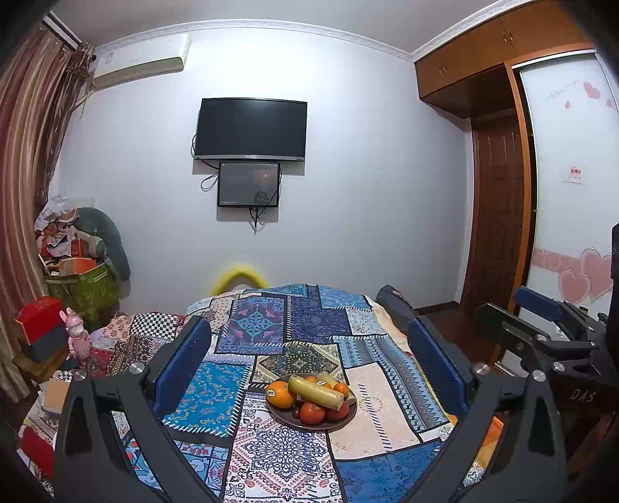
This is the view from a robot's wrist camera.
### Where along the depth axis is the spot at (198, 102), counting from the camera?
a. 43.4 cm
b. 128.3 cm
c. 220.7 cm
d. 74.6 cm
b

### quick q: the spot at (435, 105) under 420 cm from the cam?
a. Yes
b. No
a

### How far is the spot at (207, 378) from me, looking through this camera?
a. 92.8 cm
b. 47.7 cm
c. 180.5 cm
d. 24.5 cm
b

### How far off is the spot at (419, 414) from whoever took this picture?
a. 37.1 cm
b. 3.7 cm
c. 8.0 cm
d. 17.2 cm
a

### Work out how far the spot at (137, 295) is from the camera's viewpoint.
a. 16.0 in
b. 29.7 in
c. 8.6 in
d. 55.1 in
d

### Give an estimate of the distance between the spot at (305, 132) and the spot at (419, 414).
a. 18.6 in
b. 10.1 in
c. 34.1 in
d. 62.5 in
d

